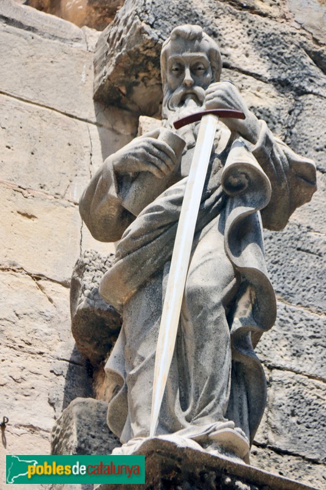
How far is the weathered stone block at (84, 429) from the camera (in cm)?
752.5
